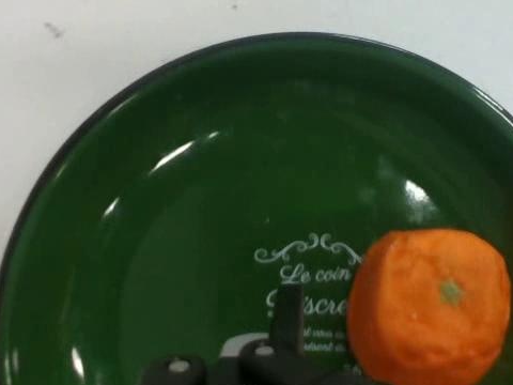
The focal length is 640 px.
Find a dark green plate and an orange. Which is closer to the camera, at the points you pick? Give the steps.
Dark green plate: pixel (188, 240), depth ≈ 27.4 cm
Orange: pixel (429, 309), depth ≈ 21.9 cm
Compare the depths: 21.9 < 27.4
Answer: orange
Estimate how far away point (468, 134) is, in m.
0.277
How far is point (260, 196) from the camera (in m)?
0.281
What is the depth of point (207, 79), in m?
0.272
